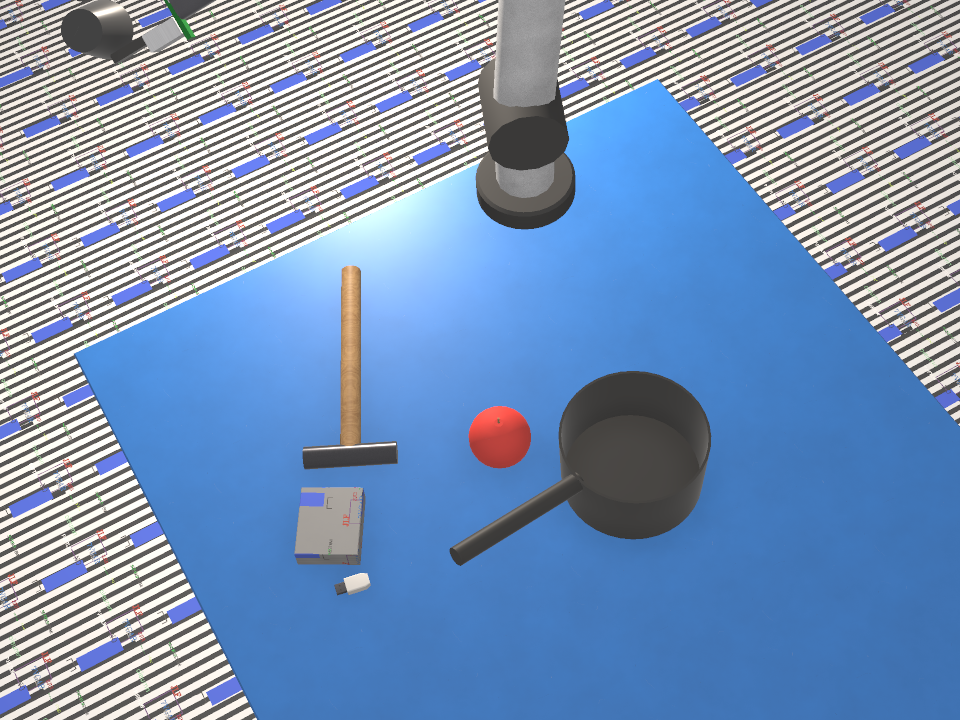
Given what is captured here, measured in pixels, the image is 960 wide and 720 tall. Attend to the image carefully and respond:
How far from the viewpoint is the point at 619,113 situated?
207.5 cm

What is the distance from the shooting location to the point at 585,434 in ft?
5.917

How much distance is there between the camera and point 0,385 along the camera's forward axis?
8.820ft

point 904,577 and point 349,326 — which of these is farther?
point 349,326

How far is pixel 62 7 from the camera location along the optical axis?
3189mm

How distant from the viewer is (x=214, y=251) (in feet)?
9.267

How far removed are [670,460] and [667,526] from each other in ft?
0.302

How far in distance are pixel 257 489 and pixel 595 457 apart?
400mm

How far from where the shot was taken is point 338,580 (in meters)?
1.722

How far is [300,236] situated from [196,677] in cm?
86.5

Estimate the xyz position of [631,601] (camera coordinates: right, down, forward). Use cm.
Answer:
(16.9, 26.9, 169.1)

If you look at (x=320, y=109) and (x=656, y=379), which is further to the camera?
(x=320, y=109)

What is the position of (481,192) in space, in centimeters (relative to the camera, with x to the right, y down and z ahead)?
(0.2, -21.7, 197.0)

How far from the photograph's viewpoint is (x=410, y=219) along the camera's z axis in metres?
1.995

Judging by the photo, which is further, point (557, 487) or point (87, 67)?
point (87, 67)

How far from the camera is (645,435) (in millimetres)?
1799

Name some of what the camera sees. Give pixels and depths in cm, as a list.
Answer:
- box [330,526]: 172.8 cm
- plug [353,584]: 170.8 cm

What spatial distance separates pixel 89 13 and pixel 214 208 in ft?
4.086
